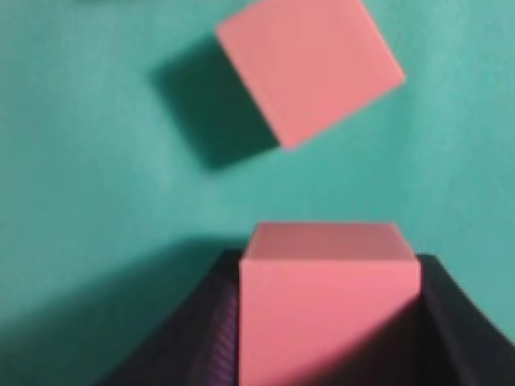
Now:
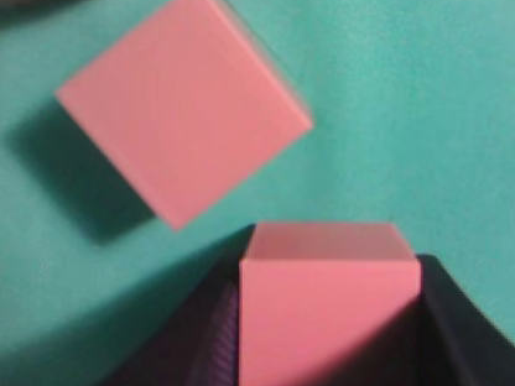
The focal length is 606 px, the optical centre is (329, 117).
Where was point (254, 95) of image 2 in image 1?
[366, 49]
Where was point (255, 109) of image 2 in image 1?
[366, 59]
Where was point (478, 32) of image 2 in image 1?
out of view
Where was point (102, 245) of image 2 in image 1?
[212, 172]
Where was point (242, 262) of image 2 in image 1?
on the gripper
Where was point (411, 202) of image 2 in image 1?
[472, 170]
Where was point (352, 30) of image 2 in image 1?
[439, 18]
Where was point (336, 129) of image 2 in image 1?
[415, 99]
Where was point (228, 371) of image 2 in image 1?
on the gripper
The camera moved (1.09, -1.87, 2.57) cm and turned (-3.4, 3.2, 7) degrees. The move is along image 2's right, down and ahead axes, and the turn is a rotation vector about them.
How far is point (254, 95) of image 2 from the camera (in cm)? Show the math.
In image 1: (366, 49)
Lens distortion: small
Corrected for the turn = (366, 49) rotated by (3.4, -3.2, -7) degrees = (322, 11)
Parallax in y = 11 - 95 = -84 px
Pixels from centre = 11 - 117 = -106 px
Depth = (focal length * move down - pixels from centre * move ahead) / parallax = (606 * (-1.87) - (-106) * 2.57) / (-84) = (-1133.22 - (-272.42)) / (-84) = -860.8 / (-84) = 10.2 cm
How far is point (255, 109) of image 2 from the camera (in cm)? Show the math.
In image 1: (366, 59)
Lens distortion: small
Corrected for the turn = (366, 59) rotated by (3.4, -3.2, -7) degrees = (323, 21)
Parallax in y = 21 - 109 = -88 px
Pixels from centre = 21 - 117 = -96 px
Depth = (focal length * move down - pixels from centre * move ahead) / parallax = (606 * (-1.87) - (-96) * 2.57) / (-88) = (-1133.22 - (-246.72)) / (-88) = -886.5 / (-88) = 10.1 cm
